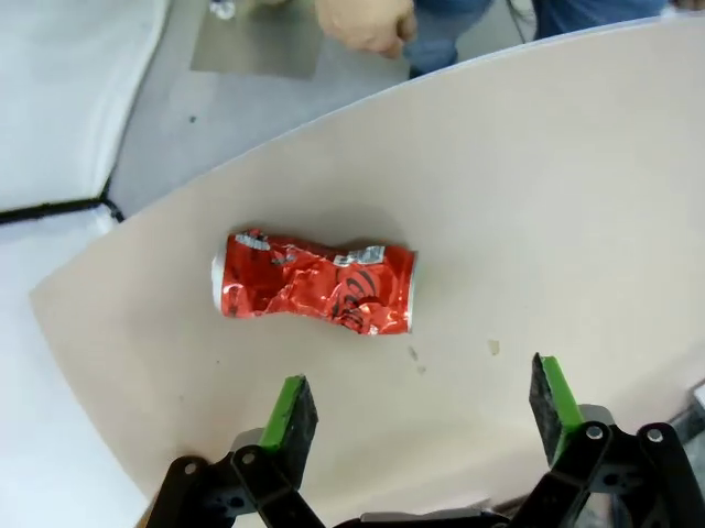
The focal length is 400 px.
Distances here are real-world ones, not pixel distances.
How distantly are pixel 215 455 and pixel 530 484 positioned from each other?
0.28 m

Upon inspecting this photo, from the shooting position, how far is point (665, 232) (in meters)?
0.24

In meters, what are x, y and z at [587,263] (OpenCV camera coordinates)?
(0.167, -0.005, 0.252)

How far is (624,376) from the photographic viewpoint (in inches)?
10.57

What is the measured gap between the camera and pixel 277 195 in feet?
0.85

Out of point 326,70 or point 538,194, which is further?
point 326,70

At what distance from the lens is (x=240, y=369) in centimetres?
28.9

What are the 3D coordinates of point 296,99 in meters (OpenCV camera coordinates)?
(-0.161, -0.491, 1.074)

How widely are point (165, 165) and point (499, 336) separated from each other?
1181 millimetres

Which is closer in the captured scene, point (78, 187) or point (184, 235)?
point (184, 235)

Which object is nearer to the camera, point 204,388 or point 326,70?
point 204,388

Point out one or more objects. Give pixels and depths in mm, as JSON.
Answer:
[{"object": "red can", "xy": [313, 298], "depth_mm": 233}]

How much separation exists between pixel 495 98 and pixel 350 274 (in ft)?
0.49

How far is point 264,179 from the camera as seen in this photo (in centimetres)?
25.8

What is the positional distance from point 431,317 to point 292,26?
1092 mm

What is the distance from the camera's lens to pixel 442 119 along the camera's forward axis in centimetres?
24.1

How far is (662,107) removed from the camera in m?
0.22

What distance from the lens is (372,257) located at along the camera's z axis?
228 millimetres
